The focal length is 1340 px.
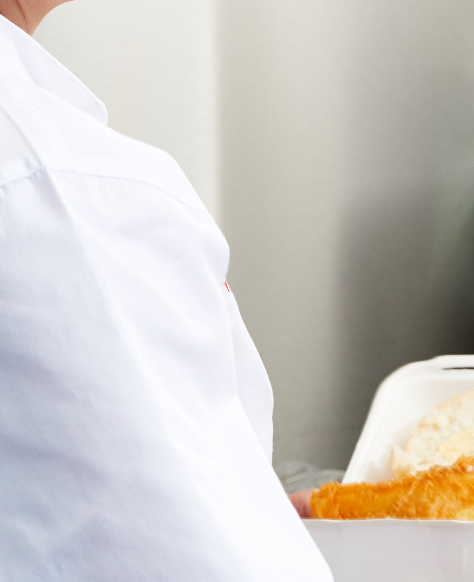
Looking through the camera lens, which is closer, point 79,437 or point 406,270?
point 79,437

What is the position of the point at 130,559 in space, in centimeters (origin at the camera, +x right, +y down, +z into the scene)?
(-5, 11, 58)

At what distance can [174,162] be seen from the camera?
680mm

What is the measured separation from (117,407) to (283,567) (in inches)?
4.5

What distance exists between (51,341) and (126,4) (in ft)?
2.81

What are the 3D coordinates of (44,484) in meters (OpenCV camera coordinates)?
(-0.08, 0.08, 0.58)

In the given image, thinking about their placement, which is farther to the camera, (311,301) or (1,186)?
(311,301)

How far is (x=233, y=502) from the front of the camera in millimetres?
610

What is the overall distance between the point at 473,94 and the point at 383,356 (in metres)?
0.30

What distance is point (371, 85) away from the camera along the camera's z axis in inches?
56.8

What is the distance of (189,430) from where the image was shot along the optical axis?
0.60m

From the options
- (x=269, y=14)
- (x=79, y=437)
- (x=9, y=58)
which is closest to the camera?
(x=79, y=437)

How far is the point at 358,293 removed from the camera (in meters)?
1.48

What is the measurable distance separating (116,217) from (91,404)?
0.09 metres

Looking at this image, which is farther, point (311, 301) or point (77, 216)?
point (311, 301)

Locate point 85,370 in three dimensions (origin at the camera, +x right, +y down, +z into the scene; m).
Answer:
(-0.06, 0.03, 0.57)

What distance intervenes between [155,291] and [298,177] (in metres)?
0.85

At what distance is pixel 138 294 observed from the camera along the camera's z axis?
1.96 ft

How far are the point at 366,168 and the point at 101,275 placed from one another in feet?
2.99

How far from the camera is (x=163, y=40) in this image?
1.38 m

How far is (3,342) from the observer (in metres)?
0.57

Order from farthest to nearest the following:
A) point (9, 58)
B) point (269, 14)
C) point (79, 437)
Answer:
point (269, 14) → point (9, 58) → point (79, 437)

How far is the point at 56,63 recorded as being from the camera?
73 centimetres
